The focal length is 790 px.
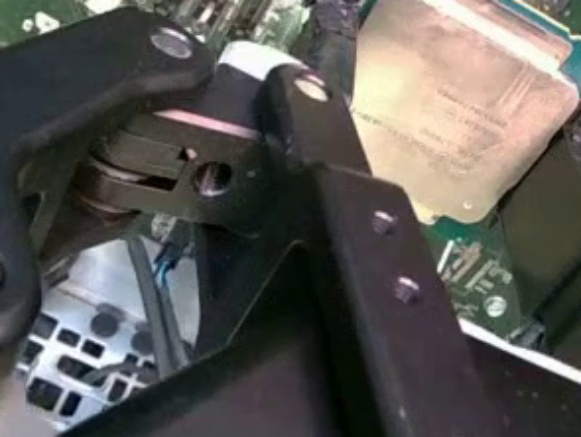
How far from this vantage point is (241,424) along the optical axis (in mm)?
66

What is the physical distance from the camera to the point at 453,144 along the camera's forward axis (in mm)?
150

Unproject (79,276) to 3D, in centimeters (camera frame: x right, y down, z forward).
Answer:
(-7.9, 2.2, 31.1)

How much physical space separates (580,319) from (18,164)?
8.3cm

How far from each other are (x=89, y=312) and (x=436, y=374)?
265 millimetres

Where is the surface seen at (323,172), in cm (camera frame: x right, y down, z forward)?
(0.4, -0.5, 8.9)

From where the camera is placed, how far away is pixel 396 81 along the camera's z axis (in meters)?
0.143

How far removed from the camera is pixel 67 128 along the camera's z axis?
8.5 cm

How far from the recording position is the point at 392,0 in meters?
0.133

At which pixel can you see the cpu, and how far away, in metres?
(457, 111), 0.146 metres

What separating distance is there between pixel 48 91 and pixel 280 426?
0.045 meters

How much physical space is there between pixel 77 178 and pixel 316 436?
0.164 feet

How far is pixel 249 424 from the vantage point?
0.066 metres

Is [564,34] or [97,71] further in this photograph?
[564,34]

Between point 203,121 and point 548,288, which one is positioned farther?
point 548,288

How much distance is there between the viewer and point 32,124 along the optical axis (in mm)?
82

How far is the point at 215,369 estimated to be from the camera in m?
0.070

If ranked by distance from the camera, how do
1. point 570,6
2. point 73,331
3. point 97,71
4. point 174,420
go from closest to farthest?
1. point 174,420
2. point 97,71
3. point 570,6
4. point 73,331
